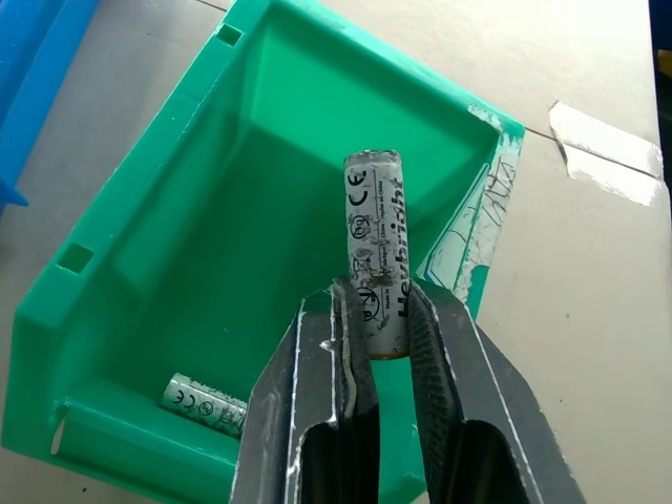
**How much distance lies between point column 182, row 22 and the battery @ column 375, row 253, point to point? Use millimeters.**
200

